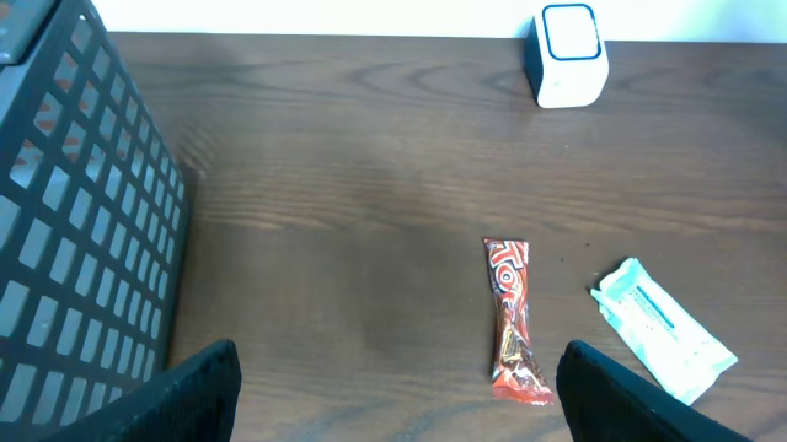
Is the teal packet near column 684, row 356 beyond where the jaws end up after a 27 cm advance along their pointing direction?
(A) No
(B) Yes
A
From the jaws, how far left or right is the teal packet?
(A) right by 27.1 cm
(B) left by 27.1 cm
A
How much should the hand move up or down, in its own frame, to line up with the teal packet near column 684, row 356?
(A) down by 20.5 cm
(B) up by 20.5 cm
A
